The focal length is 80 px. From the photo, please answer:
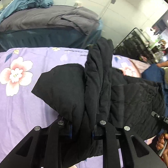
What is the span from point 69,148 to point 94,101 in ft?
0.22

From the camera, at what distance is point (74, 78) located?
0.366 feet

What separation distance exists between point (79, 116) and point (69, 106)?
0.65 inches

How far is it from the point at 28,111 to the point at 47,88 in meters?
0.16

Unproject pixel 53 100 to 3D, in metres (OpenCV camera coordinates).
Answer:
(-0.037, 0.021, 0.091)

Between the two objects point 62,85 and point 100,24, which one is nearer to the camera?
point 62,85

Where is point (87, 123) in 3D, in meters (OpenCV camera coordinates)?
(0.004, 0.044, 0.080)

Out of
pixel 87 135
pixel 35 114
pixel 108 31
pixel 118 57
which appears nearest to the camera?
pixel 87 135

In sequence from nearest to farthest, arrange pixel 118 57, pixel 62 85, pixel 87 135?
pixel 87 135
pixel 62 85
pixel 118 57

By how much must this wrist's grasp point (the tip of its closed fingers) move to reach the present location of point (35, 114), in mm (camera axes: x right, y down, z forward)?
(-138, 47, 55)

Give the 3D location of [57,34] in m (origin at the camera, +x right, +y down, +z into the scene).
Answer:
(-0.199, -0.385, 0.499)

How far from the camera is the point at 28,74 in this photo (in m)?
0.23

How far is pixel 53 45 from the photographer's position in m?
0.61

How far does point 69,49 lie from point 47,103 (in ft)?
1.02

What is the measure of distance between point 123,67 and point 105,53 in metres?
0.34

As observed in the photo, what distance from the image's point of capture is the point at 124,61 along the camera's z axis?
455 millimetres

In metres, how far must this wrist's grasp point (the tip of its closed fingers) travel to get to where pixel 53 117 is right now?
0.11

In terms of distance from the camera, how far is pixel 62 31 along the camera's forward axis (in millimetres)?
476

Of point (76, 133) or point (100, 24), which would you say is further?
point (100, 24)

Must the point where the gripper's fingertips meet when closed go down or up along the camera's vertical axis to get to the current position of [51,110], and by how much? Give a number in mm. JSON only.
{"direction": "down", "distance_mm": 33}

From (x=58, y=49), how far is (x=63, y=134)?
353 millimetres

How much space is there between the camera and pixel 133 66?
1.505ft

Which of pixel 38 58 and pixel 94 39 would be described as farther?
pixel 94 39

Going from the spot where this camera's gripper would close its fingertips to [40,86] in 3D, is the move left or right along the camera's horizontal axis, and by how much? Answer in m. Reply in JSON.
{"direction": "left", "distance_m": 0.057}

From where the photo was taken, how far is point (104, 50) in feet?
0.44

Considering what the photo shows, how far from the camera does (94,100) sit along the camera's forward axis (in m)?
0.10

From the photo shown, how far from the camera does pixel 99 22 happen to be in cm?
50.2
